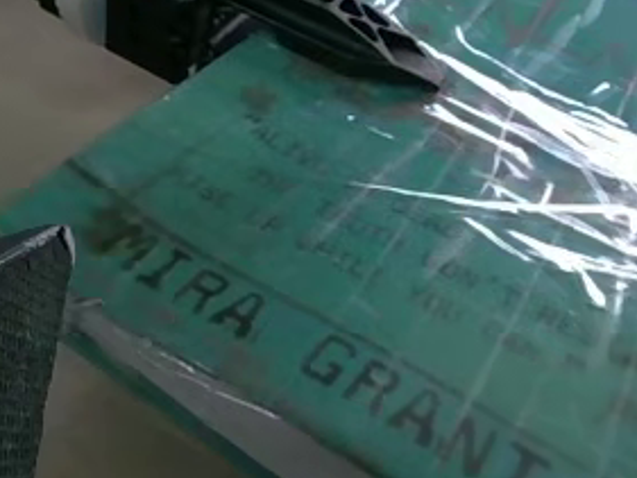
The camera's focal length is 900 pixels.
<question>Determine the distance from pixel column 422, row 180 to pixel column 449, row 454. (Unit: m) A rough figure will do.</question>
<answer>0.07 m</answer>
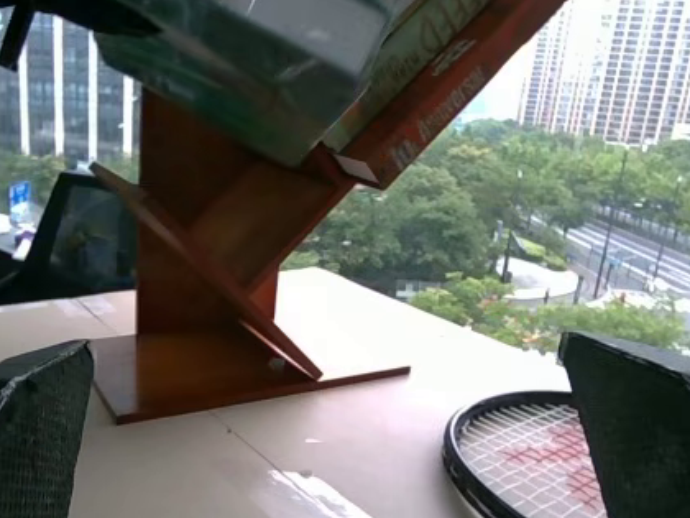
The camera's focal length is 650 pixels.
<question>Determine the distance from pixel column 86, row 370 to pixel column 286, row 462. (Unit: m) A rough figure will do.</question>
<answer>0.36 m</answer>
